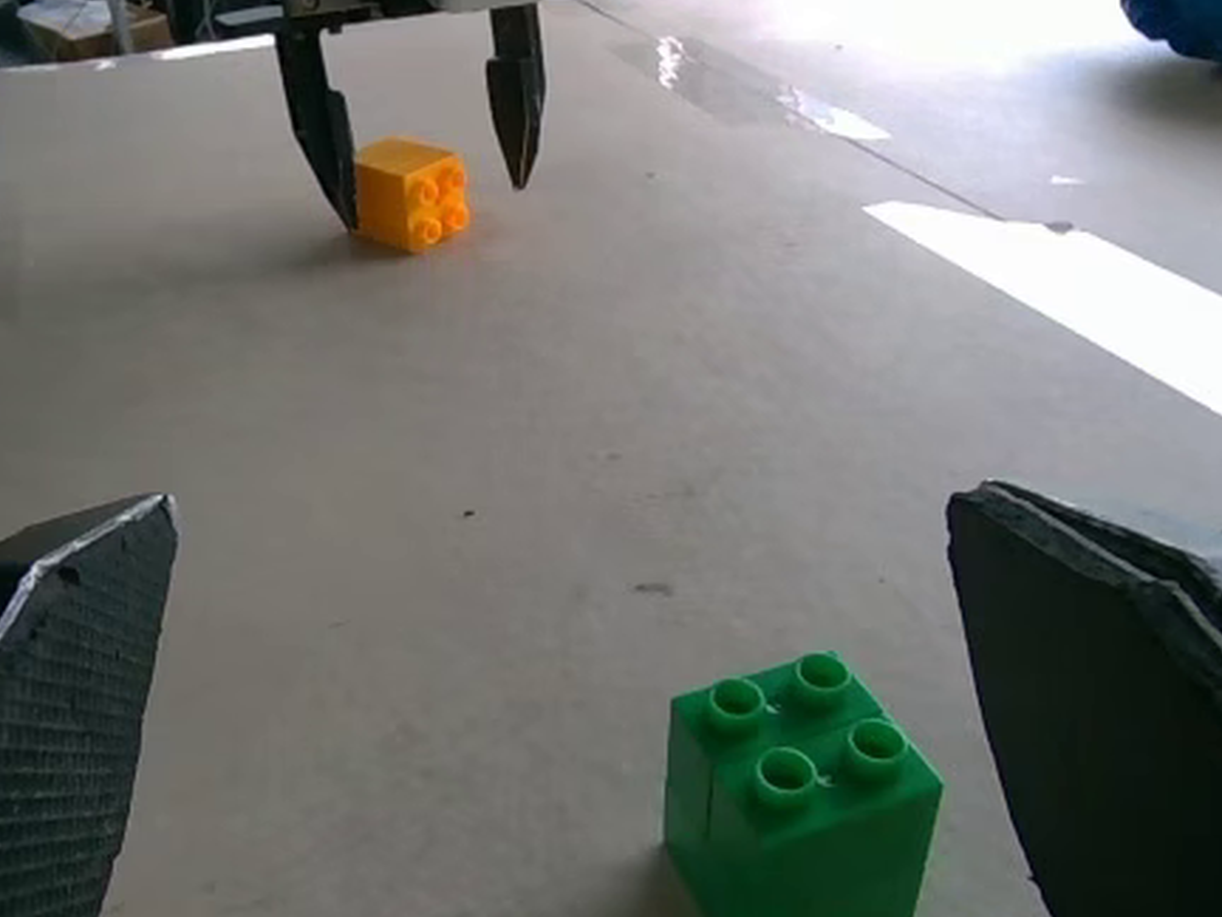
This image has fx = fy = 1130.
Prompt: After a quarter turn clockwise of the image, which of the green cube seen at 799,810 or the yellow cube seen at 417,193 lies closer to the right edge?
A. the yellow cube
B. the green cube
Response: A.

Prompt: Which half of the picture (left or right) would you mask so that the green cube seen at 799,810 stays visible?
A. left
B. right
Response: A.

Prompt: If the green cube seen at 799,810 and the yellow cube seen at 417,193 were packed in a box in reverse order from how the photo shows them, which side would the green cube seen at 799,810 be on, left or right?
A. left
B. right
Response: A.

Prompt: Of the two sideways gaps around the yellow cube seen at 417,193, is the gap to the left border the larger one?
A. no
B. yes
Response: A.

